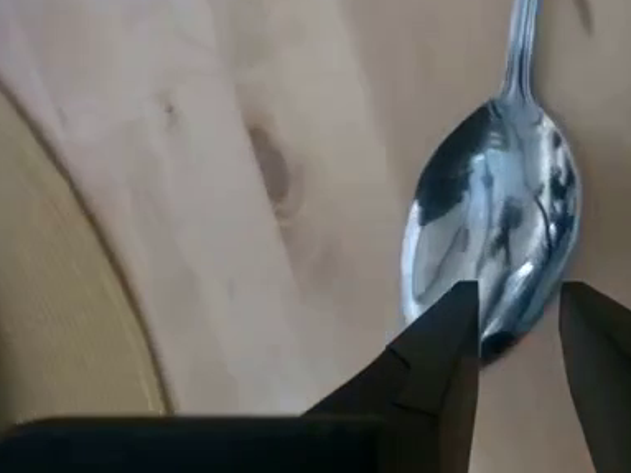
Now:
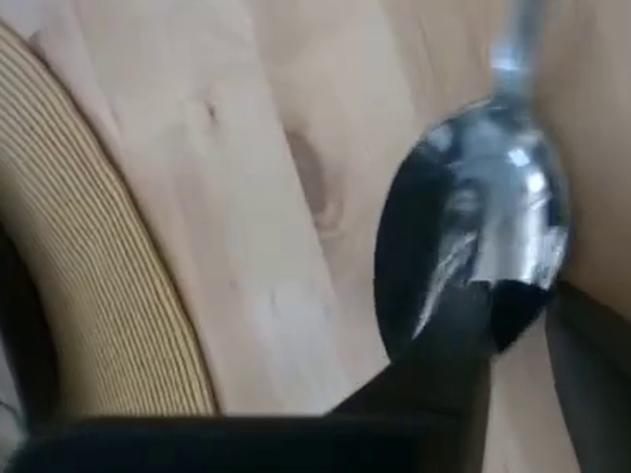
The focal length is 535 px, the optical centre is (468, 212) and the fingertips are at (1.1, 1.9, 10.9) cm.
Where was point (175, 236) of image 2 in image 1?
[125, 231]
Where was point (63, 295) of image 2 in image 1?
out of view
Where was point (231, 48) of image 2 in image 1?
[194, 55]
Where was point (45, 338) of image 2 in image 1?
out of view
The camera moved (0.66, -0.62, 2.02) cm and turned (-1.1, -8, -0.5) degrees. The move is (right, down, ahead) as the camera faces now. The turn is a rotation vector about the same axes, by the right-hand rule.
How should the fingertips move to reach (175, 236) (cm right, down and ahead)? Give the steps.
In image 1: (125, 231)
Lens distortion: small
Without the rotation = (125, 231) rotated by (1.1, 8, 0.5) degrees = (222, 217)
Disparity in x = 222 - 175 = 47 px
Pixels from centre = 222 - 468 = -246 px
Depth = (focal length · move right - pixels from centre · move ahead) / disparity = (535 · 0.66 - (-246) · 2.02) / 47 = (353.1 - (-496.92)) / 47 = 850.02 / 47 = 18.1 cm
Right of the camera = (x - centre x) · depth / focal length = (175 - 468) · 18.1 / 535 = -9.9 cm
Down from the camera = (y - centre y) · depth / focal length = (236 - 212) · 18.1 / 535 = 0.8 cm
Offset = (right, down, depth) - fingertips = (-9.9, 0.8, 18.1) - (1.1, 1.9, 10.9) = (-11.0, -1.1, 7.2) cm
Between the fingers? no
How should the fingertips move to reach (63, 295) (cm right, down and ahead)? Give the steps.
In image 1: out of view, so can't triangulate
Depth ≈ 24.1 cm
Right of the camera ≈ -18.5 cm
Down from the camera ≈ 3.8 cm
Offset = (right, down, depth) - fingertips = (-18.5, 3.8, 24.1) - (1.1, 1.9, 10.9) = (-19.6, 1.9, 13.2) cm
Between the fingers? no
